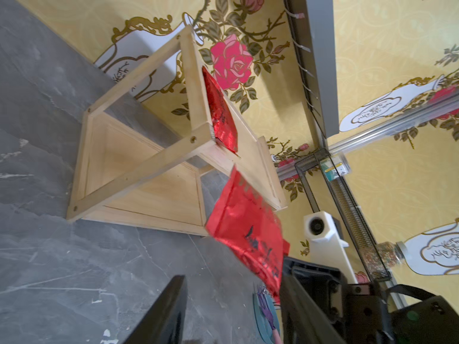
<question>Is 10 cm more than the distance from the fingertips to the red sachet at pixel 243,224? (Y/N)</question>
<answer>Y.</answer>
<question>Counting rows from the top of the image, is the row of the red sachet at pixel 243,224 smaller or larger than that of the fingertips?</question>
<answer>Smaller.</answer>
